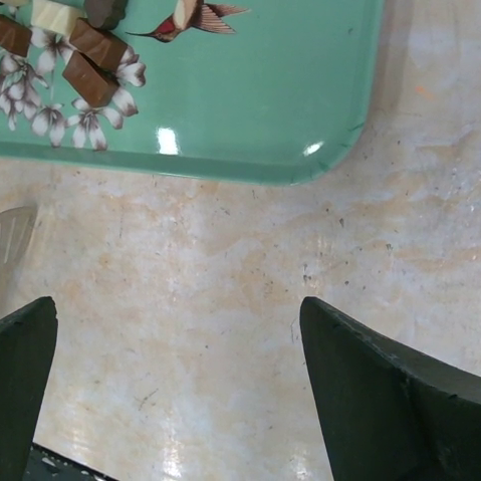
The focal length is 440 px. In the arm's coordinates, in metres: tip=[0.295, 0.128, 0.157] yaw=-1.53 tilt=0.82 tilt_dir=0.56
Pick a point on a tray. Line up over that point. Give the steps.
Tray: at (238, 107)
Spot straight below the gripper: (288, 240)
Offset right in the image: about -0.033 m
Offset up in the image: about 0.081 m
Image right, in the arm's axes = (cos(yaw), sin(yaw)) = (cos(-1.53), sin(-1.53)) = (0.041, -0.999)
Image up, in the arm's axes = (-sin(yaw), cos(yaw)) = (0.999, 0.041)
Move = offset right * image right + offset up * image up = -0.033 * (0.041, -0.999) + 0.081 * (0.999, 0.041) = (0.080, 0.036) m
New position = tip + move = (0.295, 0.128) + (0.080, 0.036) = (0.375, 0.164) m
Length of the move = sqrt(0.080^2 + 0.036^2) = 0.088 m
Lined up before moving (within 0.02 m)? 0.088 >= 0.02, so no
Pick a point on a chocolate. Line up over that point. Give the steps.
Chocolate: at (93, 82)
Spot straight below the gripper: (288, 240)
Offset right in the image: about -0.129 m
Offset up in the image: about 0.100 m
Image right, in the arm's axes = (cos(yaw), sin(yaw)) = (cos(-1.53), sin(-1.53)) = (0.041, -0.999)
Image up, in the arm's axes = (-sin(yaw), cos(yaw)) = (0.999, 0.041)
Move = offset right * image right + offset up * image up = -0.129 * (0.041, -0.999) + 0.100 * (0.999, 0.041) = (0.095, 0.133) m
New position = tip + move = (0.295, 0.128) + (0.095, 0.133) = (0.390, 0.261) m
Length of the move = sqrt(0.095^2 + 0.133^2) = 0.163 m
Lined up before moving (within 0.02 m)? 0.163 >= 0.02, so no
